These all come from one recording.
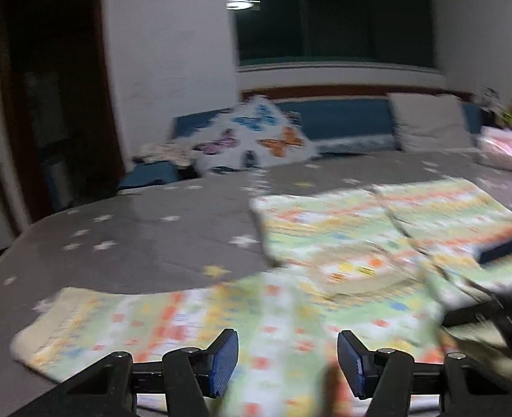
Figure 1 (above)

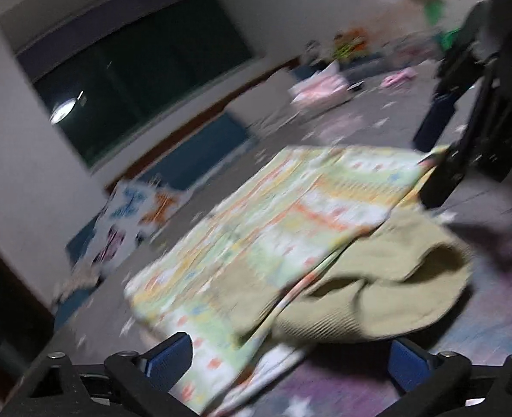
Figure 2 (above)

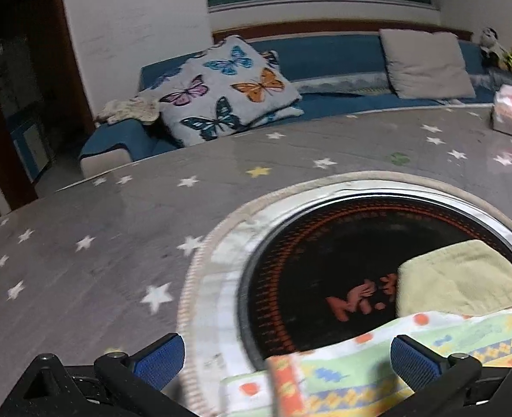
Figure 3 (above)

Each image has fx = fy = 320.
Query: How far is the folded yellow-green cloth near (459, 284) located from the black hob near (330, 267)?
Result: 3.9 inches.
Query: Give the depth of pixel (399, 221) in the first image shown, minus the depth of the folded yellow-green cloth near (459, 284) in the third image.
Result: 6.2 inches.
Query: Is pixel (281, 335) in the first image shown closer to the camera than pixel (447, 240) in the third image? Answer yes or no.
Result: Yes.
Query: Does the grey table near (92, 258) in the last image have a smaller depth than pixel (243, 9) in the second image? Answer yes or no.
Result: Yes.
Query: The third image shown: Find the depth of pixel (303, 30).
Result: 73.6 inches.
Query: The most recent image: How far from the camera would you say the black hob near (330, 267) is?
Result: 9.4 inches.
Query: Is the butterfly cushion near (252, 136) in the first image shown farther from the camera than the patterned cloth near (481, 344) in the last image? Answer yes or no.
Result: Yes.
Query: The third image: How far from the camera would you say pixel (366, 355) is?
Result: 5.9 inches.
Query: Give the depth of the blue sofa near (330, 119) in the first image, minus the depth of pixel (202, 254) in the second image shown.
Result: 60.3 inches.
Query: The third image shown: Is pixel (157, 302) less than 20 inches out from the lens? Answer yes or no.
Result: Yes.
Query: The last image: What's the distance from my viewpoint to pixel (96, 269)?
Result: 10.8 inches.
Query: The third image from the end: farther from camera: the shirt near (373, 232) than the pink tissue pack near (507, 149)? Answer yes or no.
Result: No.
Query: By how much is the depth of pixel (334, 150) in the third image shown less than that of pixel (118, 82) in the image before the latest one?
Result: 84.4 inches.
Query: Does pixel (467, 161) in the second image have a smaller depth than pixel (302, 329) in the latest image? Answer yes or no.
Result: Yes.
